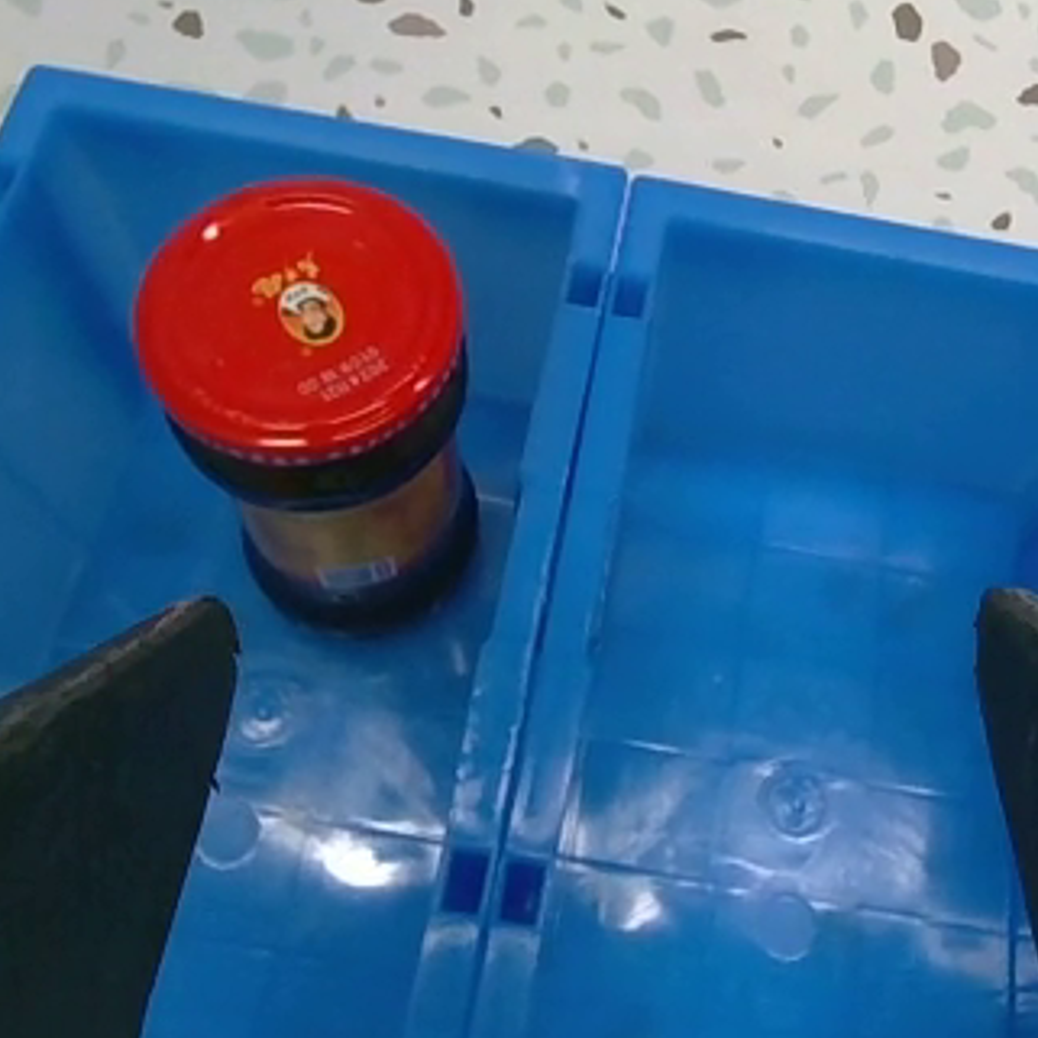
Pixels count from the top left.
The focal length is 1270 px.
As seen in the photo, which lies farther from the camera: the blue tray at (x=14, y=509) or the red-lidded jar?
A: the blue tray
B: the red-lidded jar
A
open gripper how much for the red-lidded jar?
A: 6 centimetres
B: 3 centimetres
A
